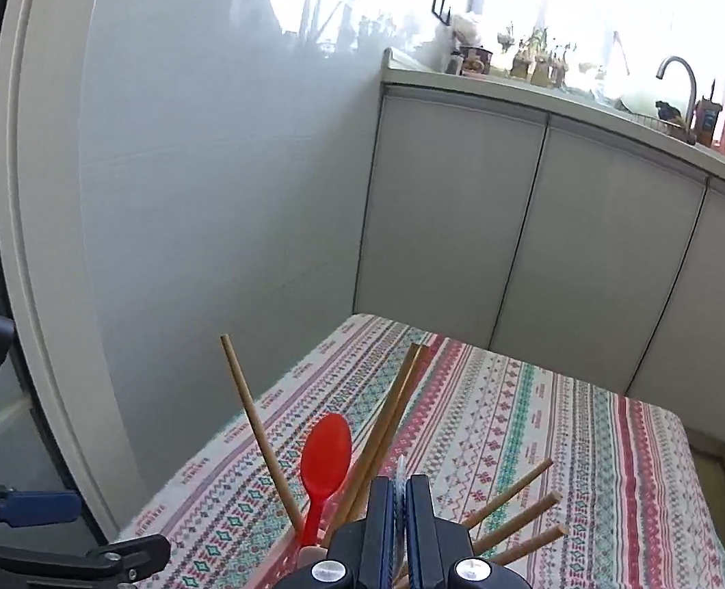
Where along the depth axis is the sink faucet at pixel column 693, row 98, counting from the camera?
Approximately 93.6 centimetres
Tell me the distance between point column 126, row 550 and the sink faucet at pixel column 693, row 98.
Approximately 158.8 centimetres
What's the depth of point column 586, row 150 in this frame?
Approximately 83.3 centimetres
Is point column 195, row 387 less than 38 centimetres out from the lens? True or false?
False
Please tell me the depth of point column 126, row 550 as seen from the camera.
Approximately 13.2 centimetres
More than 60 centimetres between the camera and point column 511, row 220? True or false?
True
